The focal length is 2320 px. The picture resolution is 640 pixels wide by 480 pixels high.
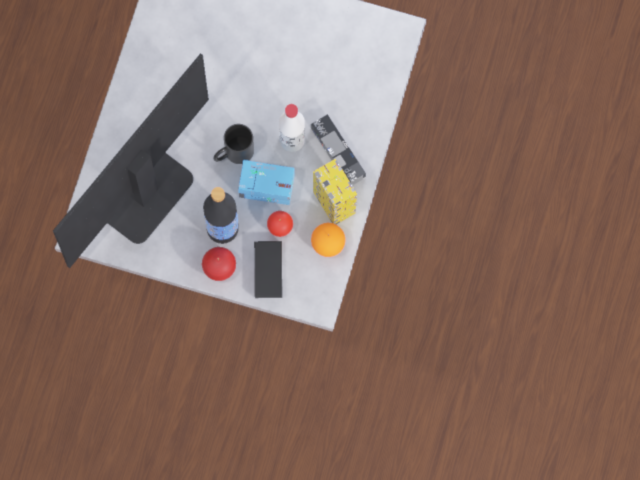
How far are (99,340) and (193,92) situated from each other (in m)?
1.252

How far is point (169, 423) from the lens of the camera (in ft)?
20.688

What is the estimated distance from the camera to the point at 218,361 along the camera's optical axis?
20.834 feet

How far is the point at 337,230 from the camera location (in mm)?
5421

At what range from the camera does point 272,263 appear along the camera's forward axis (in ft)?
17.854

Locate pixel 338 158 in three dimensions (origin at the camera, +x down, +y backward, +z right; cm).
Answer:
(-19.3, -550.0, 4.4)

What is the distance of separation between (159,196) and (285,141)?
327mm

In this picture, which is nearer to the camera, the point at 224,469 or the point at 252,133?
the point at 252,133

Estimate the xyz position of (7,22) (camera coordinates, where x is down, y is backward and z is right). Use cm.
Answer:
(-61.8, -659.8, -88.8)

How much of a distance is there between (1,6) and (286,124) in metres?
1.534

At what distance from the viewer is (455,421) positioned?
20.707 feet

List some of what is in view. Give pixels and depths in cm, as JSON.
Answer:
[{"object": "monitor", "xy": [138, 174], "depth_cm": 525.3}, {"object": "bottle", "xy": [291, 129], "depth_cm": 539.1}]

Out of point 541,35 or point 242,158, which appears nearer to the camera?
point 242,158

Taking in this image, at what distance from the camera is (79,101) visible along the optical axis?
6.539m

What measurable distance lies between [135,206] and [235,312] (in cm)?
95.7

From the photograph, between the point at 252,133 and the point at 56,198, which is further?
the point at 56,198

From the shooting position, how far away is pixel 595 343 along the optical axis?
6369mm

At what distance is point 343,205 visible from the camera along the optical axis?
536.5cm
